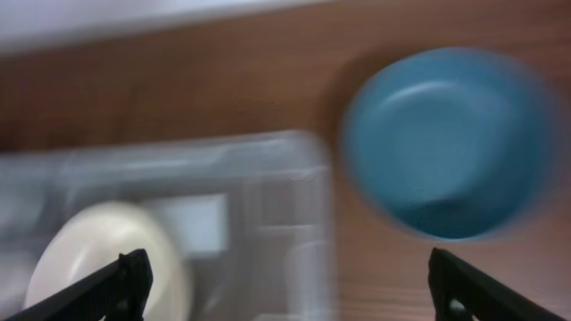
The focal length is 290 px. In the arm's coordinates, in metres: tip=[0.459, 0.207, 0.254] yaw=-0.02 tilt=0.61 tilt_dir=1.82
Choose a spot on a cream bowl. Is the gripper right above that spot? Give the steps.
Cream bowl: at (89, 259)
Where the gripper would land: (322, 221)
Error right in the picture: about -0.308 m
Error up in the picture: about -0.055 m
Picture right, in the arm's axes = (cos(yaw), sin(yaw)) = (cos(-0.02), sin(-0.02)) = (1.000, -0.020)
Picture up, in the arm's axes = (-sin(yaw), cos(yaw)) = (0.020, 1.000)
Move = error right * picture right + error up * picture up = -0.308 * (1.000, -0.020) + (-0.055) * (0.020, 1.000) = (-0.309, -0.049) m
Goal = tip + move = (0.459, 0.207) + (-0.309, -0.049) = (0.150, 0.158) m
Distance to move = sqrt((-0.309)^2 + (-0.049)^2) = 0.313 m
Lined up (within 0.02 m)? 0.313 >= 0.02, so no
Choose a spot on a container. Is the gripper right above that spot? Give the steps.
Container: at (294, 178)
Where the gripper would land: (322, 221)
Error right in the picture: about -0.034 m
Error up in the picture: about 0.052 m
Picture right, in the arm's axes = (cos(yaw), sin(yaw)) = (cos(-0.02), sin(-0.02)) = (1.000, -0.020)
Picture up, in the arm's axes = (-sin(yaw), cos(yaw)) = (0.020, 1.000)
Move = error right * picture right + error up * picture up = -0.034 * (1.000, -0.020) + 0.052 * (0.020, 1.000) = (-0.033, 0.053) m
Goal = tip + move = (0.459, 0.207) + (-0.033, 0.053) = (0.426, 0.260) m
Distance to move = sqrt((-0.033)^2 + 0.053^2) = 0.062 m
Lined up (within 0.02 m)? 0.062 >= 0.02, so no
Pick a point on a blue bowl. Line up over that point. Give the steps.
Blue bowl: at (446, 142)
Where the gripper would land: (322, 221)
Error right in the picture: about 0.146 m
Error up in the picture: about 0.094 m
Picture right, in the arm's axes = (cos(yaw), sin(yaw)) = (cos(-0.02), sin(-0.02)) = (1.000, -0.020)
Picture up, in the arm's axes = (-sin(yaw), cos(yaw)) = (0.020, 1.000)
Move = error right * picture right + error up * picture up = 0.146 * (1.000, -0.020) + 0.094 * (0.020, 1.000) = (0.148, 0.091) m
Goal = tip + move = (0.459, 0.207) + (0.148, 0.091) = (0.607, 0.298) m
Distance to move = sqrt(0.148^2 + 0.091^2) = 0.174 m
Lined up to begin with (within 0.02 m)? 0.174 >= 0.02, so no
